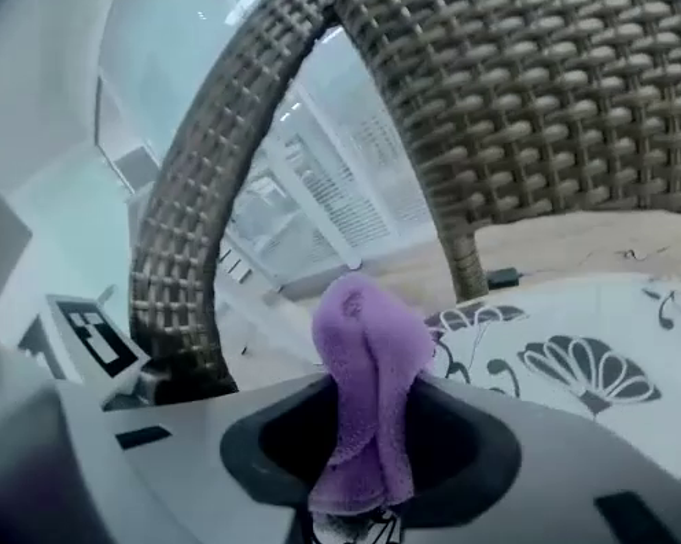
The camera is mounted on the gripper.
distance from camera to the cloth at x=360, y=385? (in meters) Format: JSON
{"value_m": 0.087}
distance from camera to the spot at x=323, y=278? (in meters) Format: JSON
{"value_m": 1.243}
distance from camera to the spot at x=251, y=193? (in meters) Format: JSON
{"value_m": 1.103}
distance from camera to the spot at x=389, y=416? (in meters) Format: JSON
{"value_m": 0.081}
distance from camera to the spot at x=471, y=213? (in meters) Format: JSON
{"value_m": 0.103}
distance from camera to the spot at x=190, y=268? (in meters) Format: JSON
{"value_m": 0.150}
